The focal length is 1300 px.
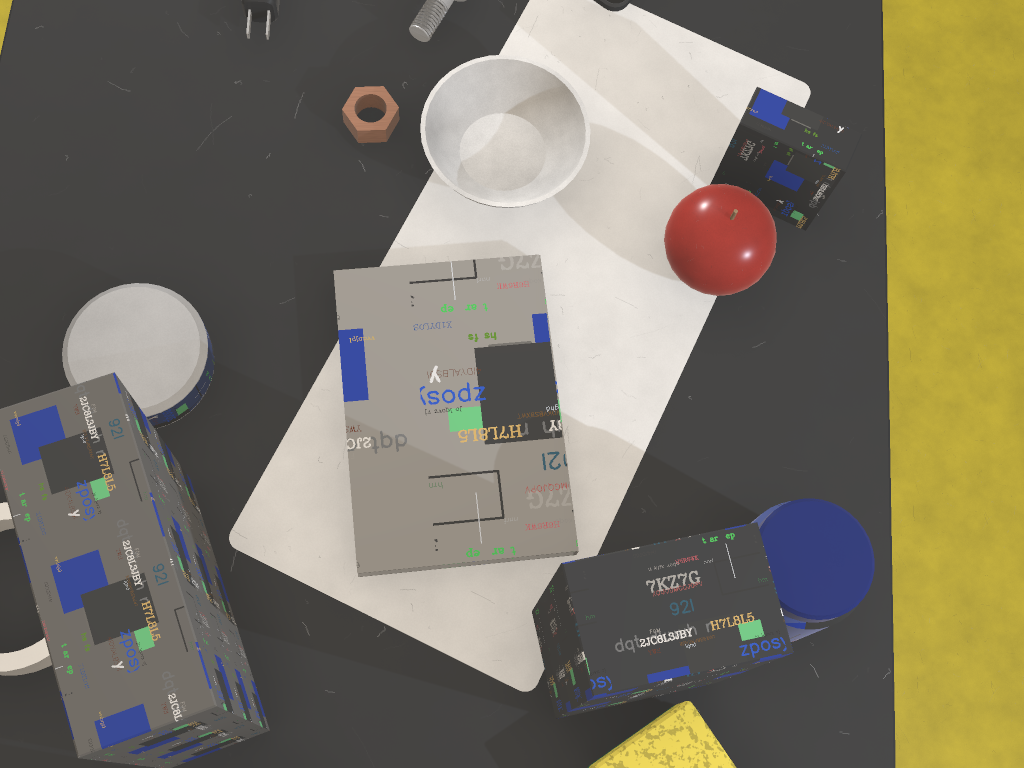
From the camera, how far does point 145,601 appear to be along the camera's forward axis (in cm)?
55.6

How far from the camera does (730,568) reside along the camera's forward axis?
2.024ft

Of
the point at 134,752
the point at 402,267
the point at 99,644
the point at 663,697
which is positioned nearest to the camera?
the point at 99,644

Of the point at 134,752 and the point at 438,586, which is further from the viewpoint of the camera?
the point at 438,586

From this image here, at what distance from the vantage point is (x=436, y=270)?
819mm

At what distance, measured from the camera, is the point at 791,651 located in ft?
1.992

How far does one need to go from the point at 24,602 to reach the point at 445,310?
0.302 meters

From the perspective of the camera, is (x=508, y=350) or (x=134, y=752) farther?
(x=508, y=350)

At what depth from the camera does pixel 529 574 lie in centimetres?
77.9

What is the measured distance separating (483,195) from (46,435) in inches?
13.98

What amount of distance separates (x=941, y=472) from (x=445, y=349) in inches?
44.32

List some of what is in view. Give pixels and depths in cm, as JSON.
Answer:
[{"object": "book", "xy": [452, 416], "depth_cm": 79.1}, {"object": "box", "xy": [124, 581], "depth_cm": 55.8}]

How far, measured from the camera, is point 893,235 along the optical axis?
1.839m

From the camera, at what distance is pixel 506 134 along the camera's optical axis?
86.3 centimetres

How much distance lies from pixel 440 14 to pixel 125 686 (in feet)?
1.671

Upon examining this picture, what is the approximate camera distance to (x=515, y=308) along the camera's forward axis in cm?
81.5

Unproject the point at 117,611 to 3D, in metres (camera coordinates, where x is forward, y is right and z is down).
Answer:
(0.554, -0.168, 0.097)

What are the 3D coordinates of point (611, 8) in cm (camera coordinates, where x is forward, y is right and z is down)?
(89.8, 6.9, -26.0)
